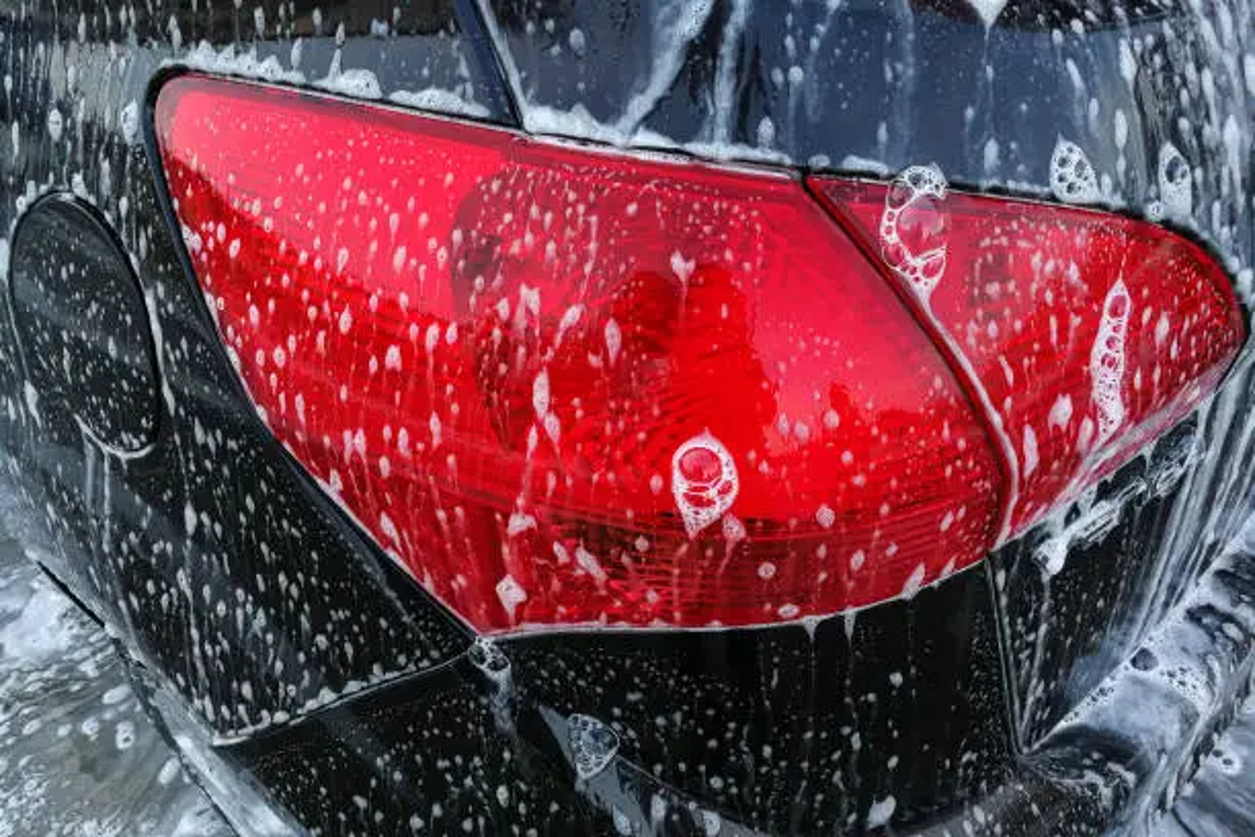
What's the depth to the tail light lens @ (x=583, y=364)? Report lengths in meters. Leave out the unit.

0.821

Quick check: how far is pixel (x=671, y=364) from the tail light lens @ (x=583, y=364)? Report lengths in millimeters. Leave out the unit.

39

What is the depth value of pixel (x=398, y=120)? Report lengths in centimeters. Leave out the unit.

85.4

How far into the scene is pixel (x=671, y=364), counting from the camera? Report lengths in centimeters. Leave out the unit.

80.9

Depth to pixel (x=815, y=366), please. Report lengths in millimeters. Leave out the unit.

806

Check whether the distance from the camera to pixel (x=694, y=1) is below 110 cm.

Yes

